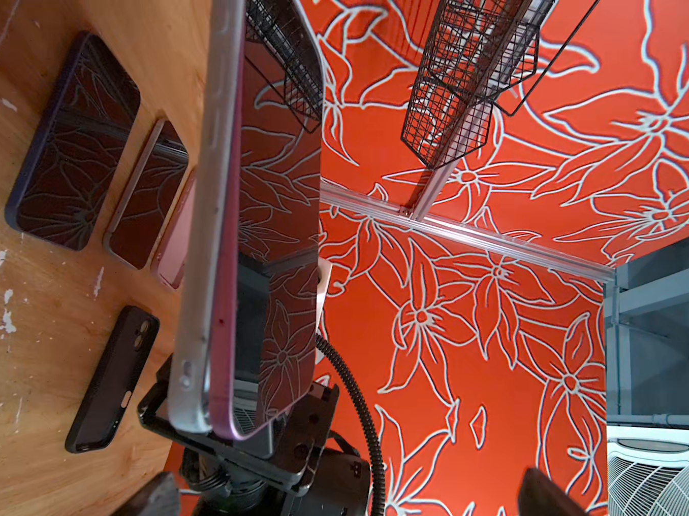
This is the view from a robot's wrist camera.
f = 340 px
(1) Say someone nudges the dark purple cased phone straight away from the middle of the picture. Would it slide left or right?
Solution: left
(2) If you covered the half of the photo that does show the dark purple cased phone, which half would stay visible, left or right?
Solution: right
